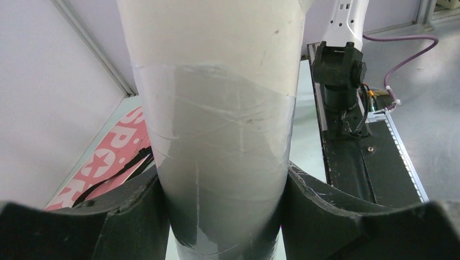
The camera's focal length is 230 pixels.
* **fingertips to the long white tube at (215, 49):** 0.097 m.
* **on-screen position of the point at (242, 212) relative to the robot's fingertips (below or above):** Below.
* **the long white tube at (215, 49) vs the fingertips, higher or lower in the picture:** Higher.
